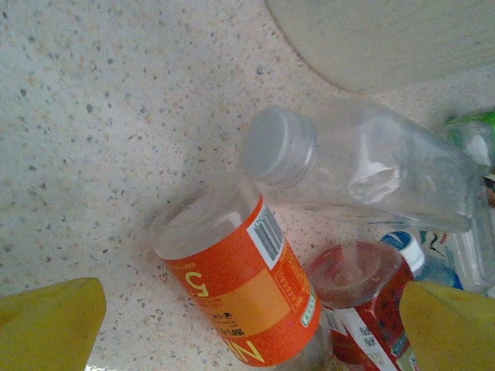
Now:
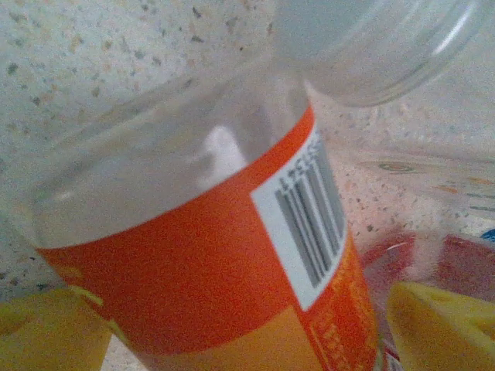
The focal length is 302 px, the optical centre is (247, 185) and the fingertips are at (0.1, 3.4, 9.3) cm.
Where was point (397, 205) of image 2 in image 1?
[327, 229]
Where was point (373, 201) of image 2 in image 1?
[311, 229]
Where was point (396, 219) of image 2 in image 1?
[328, 238]
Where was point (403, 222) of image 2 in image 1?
[333, 239]
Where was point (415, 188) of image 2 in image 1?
[334, 217]
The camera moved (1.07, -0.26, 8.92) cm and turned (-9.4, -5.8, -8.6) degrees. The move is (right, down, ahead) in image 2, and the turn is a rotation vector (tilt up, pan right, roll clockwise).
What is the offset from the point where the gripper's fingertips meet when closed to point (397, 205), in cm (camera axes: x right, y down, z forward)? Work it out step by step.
Match in image 1: (327, 229)
Lens distortion: small
With the camera's turn undone = (327, 229) rotated by (9.4, 5.8, 8.6) degrees = (355, 194)
Shift in x = 355 − 397 = -42 px
Pixels from centre = 355 − 247 = 108 px
Depth = (focal length × move right − pixels from centre × move ahead) / shift = (302 × 1.07 − 108 × 8.92) / (-42) = (323.14 − 963.36) / (-42) = -640.22 / (-42) = 15.2 cm
Right of the camera = (x − centre x) × depth / focal length = (397 − 247) × 15.2 / 302 = 7.5 cm
Down from the camera = (y − centre y) × depth / focal length = (205 − 185) × 15.2 / 302 = 1.0 cm
From the fingertips = (right, down, depth) − fingertips = (7.5, 1.0, 15.2) − (0.1, 3.4, 9.3) = (7.4, -2.4, 5.9) cm
Between the fingers? no
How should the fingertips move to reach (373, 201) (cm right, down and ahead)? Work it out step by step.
Match in image 1: (311, 229)
Lens distortion: small
With the camera's turn undone = (311, 229) rotated by (9.4, 5.8, 8.6) degrees = (339, 191)
Shift in x = 339 − 373 = -34 px
Pixels from centre = 339 − 247 = 92 px
Depth = (focal length × move right − pixels from centre × move ahead) / shift = (302 × 1.07 − 92 × 8.92) / (-34) = (323.14 − 820.64) / (-34) = -497.5 / (-34) = 14.6 cm
Right of the camera = (x − centre x) × depth / focal length = (373 − 247) × 14.6 / 302 = 6.1 cm
Down from the camera = (y − centre y) × depth / focal length = (201 − 185) × 14.6 / 302 = 0.8 cm
From the fingertips = (right, down, depth) − fingertips = (6.1, 0.8, 14.6) − (0.1, 3.4, 9.3) = (6.0, -2.6, 5.3) cm
Between the fingers? no
